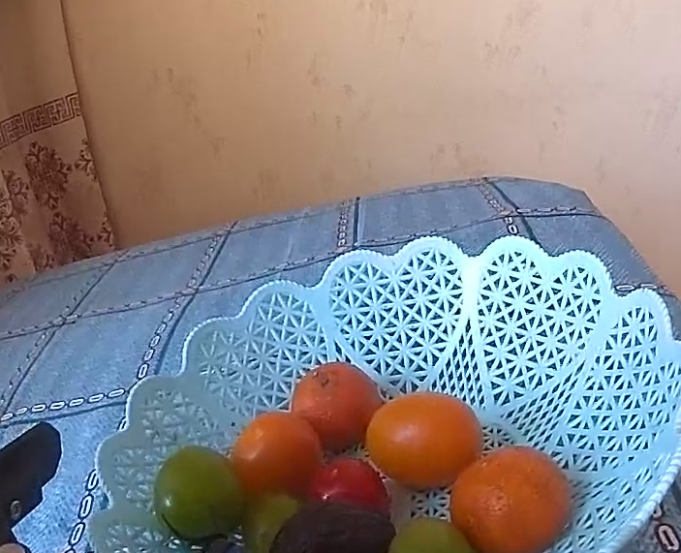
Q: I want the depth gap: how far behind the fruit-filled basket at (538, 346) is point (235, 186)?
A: approximately 952 mm
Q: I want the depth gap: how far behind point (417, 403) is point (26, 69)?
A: approximately 823 mm
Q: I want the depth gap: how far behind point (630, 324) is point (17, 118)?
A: approximately 854 mm
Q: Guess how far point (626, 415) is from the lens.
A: approximately 186 mm
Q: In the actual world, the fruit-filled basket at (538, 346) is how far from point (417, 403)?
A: approximately 68 mm
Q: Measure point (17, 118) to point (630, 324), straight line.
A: approximately 1206 mm
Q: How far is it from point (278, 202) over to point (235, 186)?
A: approximately 95 mm
